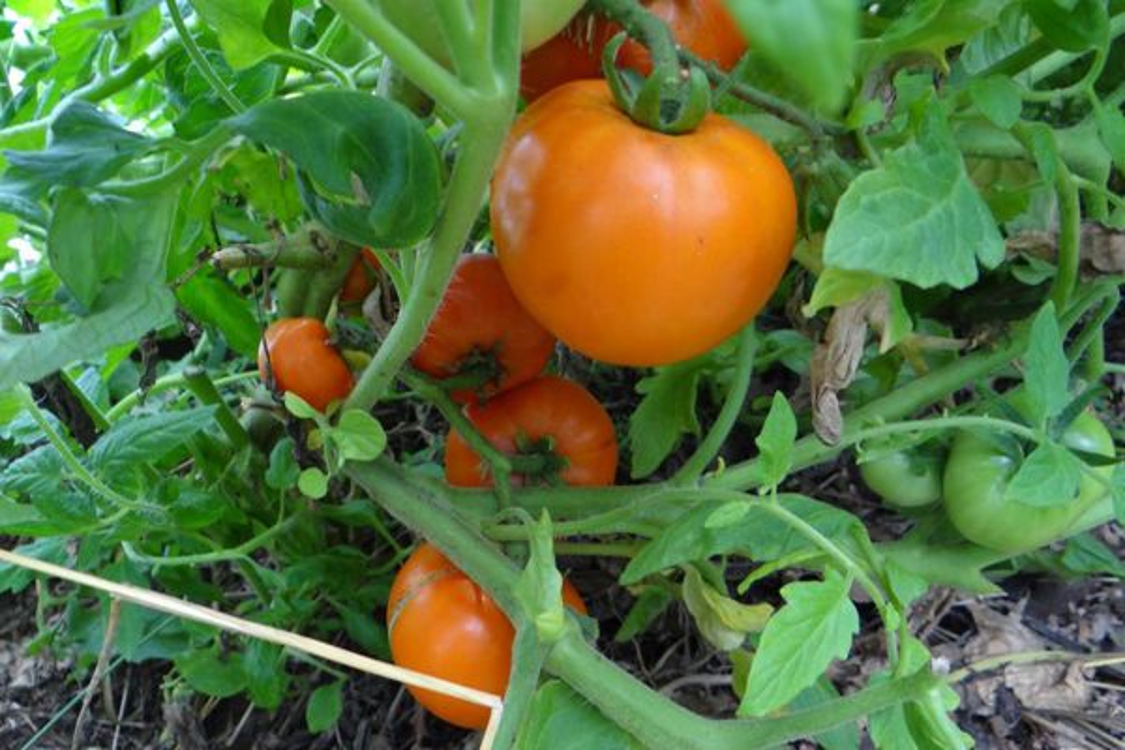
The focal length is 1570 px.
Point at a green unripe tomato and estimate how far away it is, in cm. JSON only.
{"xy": [992, 479], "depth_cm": 50.0}
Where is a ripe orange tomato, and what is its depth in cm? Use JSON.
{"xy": [638, 227], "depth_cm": 41.9}
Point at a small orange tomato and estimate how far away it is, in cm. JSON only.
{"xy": [452, 632], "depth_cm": 51.6}
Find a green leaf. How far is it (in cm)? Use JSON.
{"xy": [737, 535], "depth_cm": 46.3}
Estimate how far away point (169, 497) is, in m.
0.526
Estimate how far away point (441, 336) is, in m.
0.538
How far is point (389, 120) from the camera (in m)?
0.406
